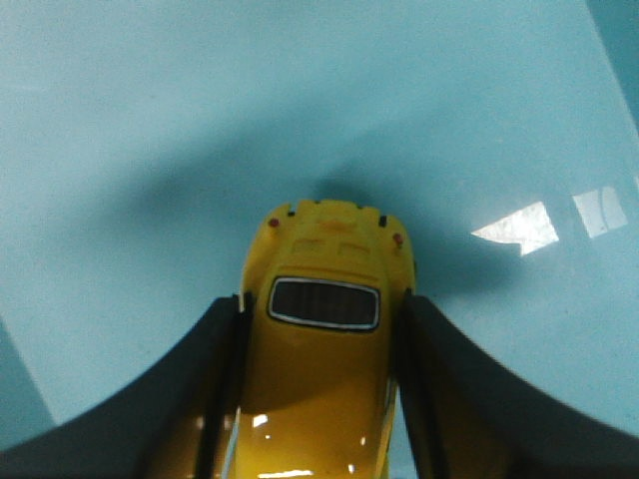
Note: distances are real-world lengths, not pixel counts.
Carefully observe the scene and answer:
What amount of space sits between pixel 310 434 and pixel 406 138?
92mm

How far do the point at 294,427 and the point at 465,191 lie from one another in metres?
0.09

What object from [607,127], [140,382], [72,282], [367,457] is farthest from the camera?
[72,282]

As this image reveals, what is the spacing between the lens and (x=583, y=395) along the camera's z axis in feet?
0.52

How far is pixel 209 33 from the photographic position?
0.520ft

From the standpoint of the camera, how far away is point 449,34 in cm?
15.0

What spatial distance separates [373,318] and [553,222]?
0.255ft

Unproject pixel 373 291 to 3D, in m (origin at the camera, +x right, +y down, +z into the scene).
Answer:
(0.012, 0.017, 0.111)

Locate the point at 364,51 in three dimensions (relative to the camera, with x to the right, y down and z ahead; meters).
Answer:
(0.014, -0.052, 0.153)

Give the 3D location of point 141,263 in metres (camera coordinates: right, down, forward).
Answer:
(-0.062, 0.016, 0.171)

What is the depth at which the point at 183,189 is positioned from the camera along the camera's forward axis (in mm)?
166

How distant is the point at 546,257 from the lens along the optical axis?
15.5 centimetres

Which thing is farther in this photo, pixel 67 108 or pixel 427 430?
pixel 67 108

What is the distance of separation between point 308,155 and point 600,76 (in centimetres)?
9.0

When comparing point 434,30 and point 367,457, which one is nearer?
point 367,457

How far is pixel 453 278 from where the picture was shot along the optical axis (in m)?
0.16

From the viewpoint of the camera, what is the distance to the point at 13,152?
17.1 centimetres

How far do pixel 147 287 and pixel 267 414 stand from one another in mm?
84

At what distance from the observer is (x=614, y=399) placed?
15.8cm

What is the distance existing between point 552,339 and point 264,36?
0.13 metres

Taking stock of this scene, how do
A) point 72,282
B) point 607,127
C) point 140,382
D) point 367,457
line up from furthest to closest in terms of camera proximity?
point 72,282
point 607,127
point 367,457
point 140,382

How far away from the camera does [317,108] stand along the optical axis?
0.16m

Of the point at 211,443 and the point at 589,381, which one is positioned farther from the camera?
the point at 589,381
